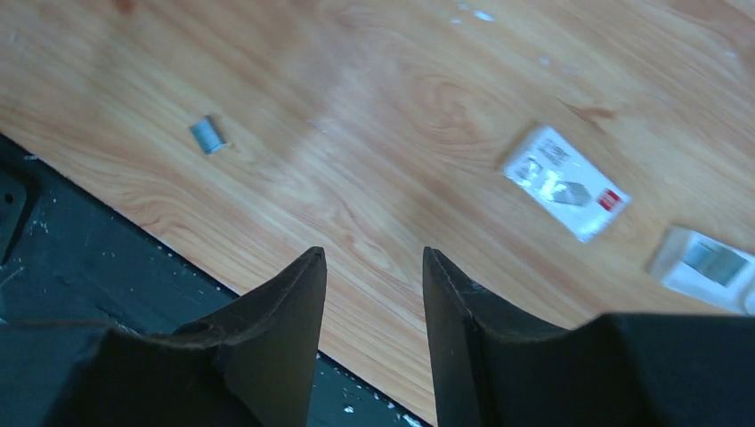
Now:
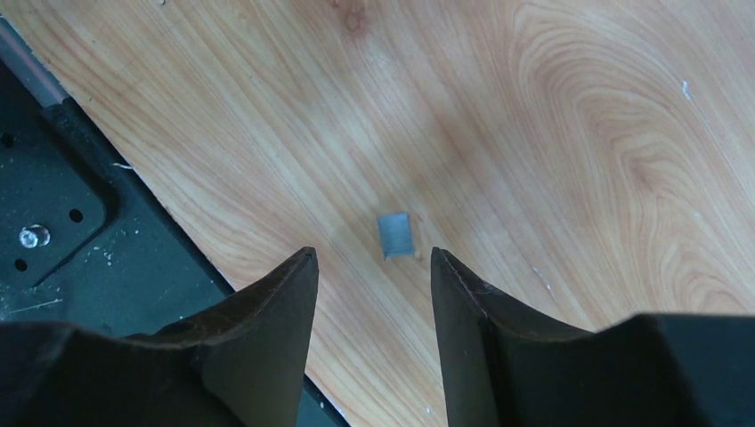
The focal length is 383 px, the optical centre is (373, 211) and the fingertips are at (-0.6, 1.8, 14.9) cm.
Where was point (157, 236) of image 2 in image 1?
[67, 198]
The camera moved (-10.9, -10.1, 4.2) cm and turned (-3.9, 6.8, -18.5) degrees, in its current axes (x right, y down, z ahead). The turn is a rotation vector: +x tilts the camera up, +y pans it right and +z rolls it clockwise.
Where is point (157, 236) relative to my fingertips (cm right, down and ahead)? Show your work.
In image 1: (67, 198)
Lens distortion: small
Without the rotation = (67, 198) rotated by (3.9, -6.8, 18.5) degrees = (8, 53)
Parallax in y = 53 - 236 = -183 px
Pixels from centre = 53 - 211 = -158 px
Depth = (focal length * move down - pixels from centre * move ahead) / parallax = (383 * (-10.1) - (-158) * 4.2) / (-183) = (-3868.3 - (-663.6)) / (-183) = -3204.7 / (-183) = 17.5 cm
Right of the camera = (x - centre x) * depth / focal length = (157 - 373) * 17.5 / 383 = -9.9 cm
Down from the camera = (y - centre y) * depth / focal length = (236 - 211) * 17.5 / 383 = 1.1 cm
From the fingertips = (right, down, depth) - fingertips = (-9.9, 1.1, 17.5) - (-0.6, 1.8, 14.9) = (-9.3, -0.7, 2.6) cm
If I closed now, would that point be between the fingertips? no
